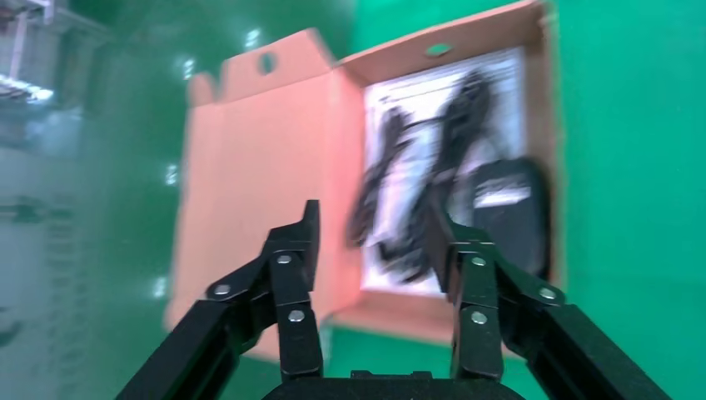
distance from camera to pixel (x=687, y=373) = 212 millimetres.
3D distance between pixel (x=362, y=381) and pixel (x=668, y=330) = 243 millimetres.
pixel (x=362, y=381) z distance from camera = 70 millimetres.
measured depth of pixel (x=668, y=330) = 217 millimetres.
depth diff pixel (x=476, y=172) - pixel (x=579, y=354) = 194 millimetres.
